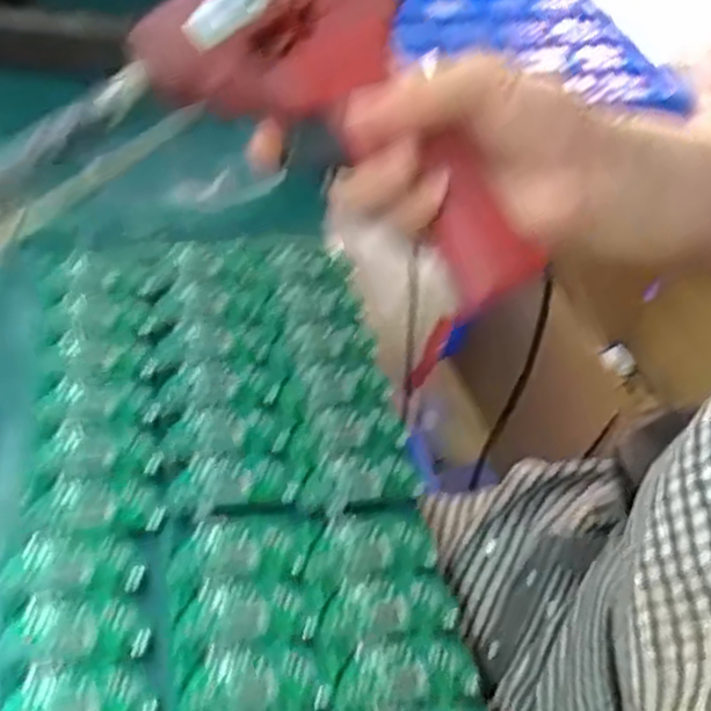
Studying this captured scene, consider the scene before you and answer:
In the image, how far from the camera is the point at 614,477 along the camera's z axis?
504 millimetres

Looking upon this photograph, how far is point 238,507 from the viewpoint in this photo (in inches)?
12.65

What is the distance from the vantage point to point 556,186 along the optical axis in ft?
1.032

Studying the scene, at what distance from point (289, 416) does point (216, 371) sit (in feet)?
0.122

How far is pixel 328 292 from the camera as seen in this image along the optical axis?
1.309ft

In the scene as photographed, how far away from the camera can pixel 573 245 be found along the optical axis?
32.5 cm

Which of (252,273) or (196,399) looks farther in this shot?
(252,273)

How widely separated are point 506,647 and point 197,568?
7.39 inches

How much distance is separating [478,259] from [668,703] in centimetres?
15.8

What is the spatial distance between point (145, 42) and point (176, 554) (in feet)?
0.582

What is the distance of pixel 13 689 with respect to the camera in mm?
268

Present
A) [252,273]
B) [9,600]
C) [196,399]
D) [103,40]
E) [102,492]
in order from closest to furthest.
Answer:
[9,600] < [102,492] < [196,399] < [252,273] < [103,40]

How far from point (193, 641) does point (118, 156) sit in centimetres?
17.1

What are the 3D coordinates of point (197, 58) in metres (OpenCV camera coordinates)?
(-0.053, -0.100, 0.291)

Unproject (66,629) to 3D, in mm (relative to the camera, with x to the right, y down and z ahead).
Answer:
(-95, 90, 280)

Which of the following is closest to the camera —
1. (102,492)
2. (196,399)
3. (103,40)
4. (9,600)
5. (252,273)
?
(9,600)

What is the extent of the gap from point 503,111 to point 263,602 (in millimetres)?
191

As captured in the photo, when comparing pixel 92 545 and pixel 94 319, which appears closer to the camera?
pixel 92 545

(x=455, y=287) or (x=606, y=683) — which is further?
(x=606, y=683)

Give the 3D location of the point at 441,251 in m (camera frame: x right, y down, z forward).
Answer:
(0.030, -0.037, 0.303)

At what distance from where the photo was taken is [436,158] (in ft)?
0.948

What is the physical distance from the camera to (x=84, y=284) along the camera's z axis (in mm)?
386

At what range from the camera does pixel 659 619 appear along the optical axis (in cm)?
25.1
